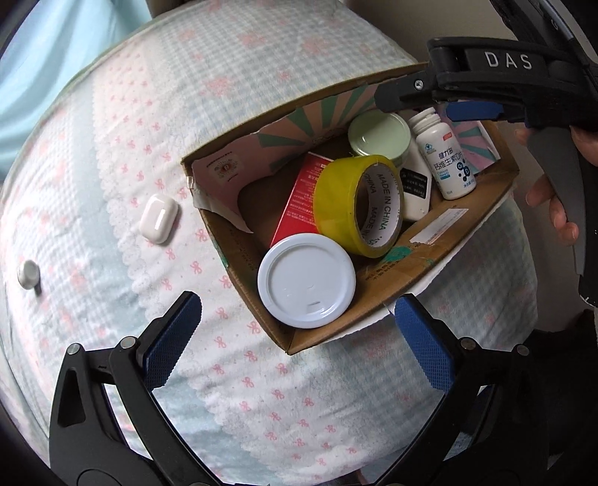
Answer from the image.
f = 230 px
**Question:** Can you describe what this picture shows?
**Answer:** Hand-held grippers are positioned around an open cardboard box of tape, bottles and lidded containers on a patterned cloth, with a small white case and a little silvery object lying beside it.

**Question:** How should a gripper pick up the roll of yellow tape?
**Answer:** Grip its outer sides gently

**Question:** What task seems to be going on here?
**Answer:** Sorting small items with grippers

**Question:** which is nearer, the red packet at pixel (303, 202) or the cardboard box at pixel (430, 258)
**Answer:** the cardboard box

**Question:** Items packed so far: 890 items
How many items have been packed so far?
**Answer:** 890 items

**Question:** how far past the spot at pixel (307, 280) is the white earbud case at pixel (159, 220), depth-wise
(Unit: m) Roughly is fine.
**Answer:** 0.08 m

